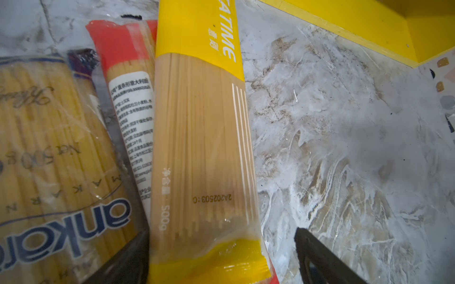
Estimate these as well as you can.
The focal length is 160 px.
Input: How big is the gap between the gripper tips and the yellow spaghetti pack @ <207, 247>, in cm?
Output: 1.0 cm
